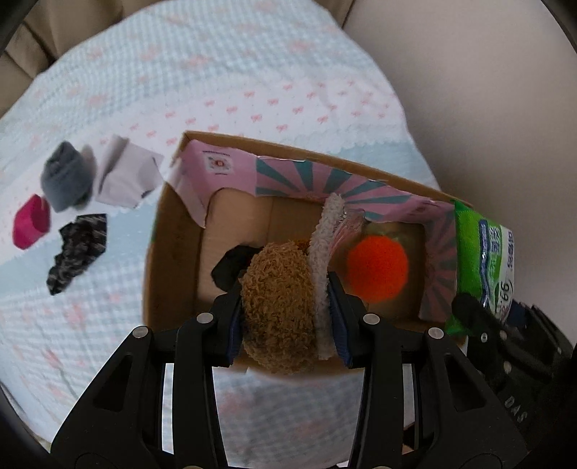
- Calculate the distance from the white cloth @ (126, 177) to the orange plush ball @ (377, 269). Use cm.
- 32.5 centimeters
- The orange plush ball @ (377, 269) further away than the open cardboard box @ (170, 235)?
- yep
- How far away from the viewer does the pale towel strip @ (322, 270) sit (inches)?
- 4.2 inches
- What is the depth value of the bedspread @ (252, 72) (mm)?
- 301 millimeters
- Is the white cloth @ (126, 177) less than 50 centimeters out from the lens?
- yep
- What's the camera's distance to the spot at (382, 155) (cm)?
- 29.7 centimeters
